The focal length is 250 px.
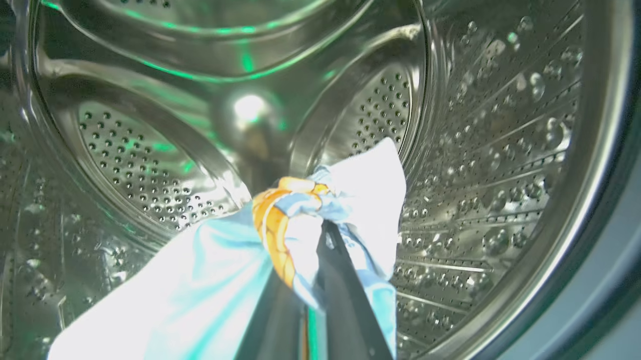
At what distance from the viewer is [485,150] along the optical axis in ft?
0.853

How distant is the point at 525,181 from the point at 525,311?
140mm

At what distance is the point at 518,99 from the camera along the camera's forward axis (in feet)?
0.731

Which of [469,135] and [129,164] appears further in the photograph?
[129,164]

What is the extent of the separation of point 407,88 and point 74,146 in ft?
1.455

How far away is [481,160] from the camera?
0.864ft

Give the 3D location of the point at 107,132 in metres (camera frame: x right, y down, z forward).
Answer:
(-0.276, -0.055, 0.316)

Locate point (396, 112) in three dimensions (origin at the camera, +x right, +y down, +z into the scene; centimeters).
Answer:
(10.5, -8.4, 33.8)

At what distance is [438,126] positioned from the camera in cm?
32.3

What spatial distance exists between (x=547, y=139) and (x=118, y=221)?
50.3 cm

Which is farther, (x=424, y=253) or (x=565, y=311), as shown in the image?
(x=424, y=253)

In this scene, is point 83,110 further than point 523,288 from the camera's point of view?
Yes

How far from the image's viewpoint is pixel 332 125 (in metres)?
0.324

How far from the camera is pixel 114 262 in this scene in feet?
0.999

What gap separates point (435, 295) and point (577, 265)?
0.175 metres

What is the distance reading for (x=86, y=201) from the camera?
317mm

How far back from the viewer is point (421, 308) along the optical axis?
25.9 cm
